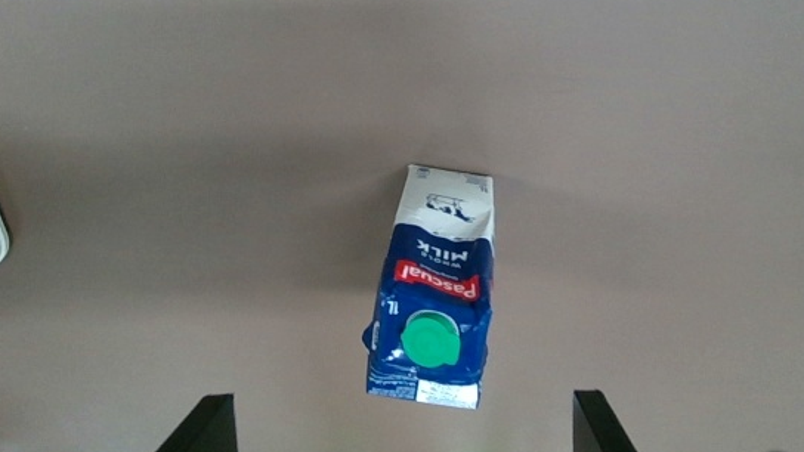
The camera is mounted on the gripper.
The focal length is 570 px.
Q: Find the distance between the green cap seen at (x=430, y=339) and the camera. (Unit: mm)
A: 334 mm
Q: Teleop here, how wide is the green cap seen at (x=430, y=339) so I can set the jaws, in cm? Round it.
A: 3 cm
